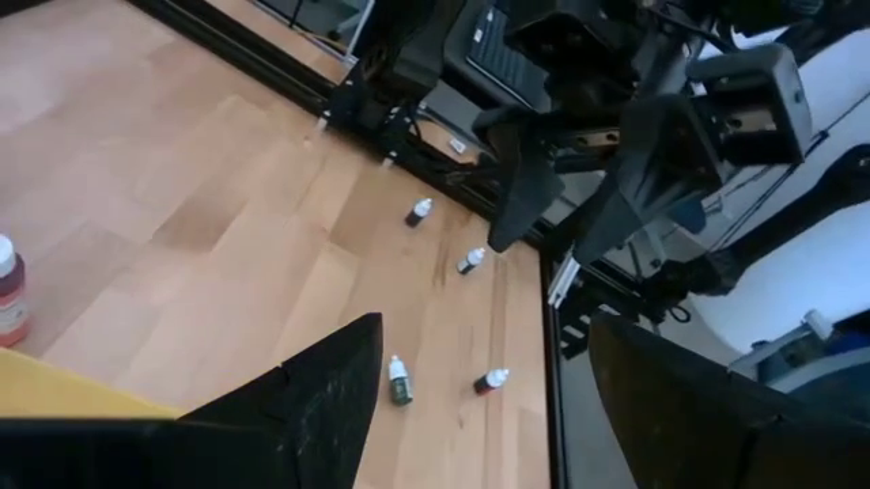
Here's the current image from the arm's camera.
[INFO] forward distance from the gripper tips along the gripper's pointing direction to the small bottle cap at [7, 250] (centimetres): 13
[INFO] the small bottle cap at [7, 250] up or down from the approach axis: down
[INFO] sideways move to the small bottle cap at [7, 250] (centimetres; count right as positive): -26
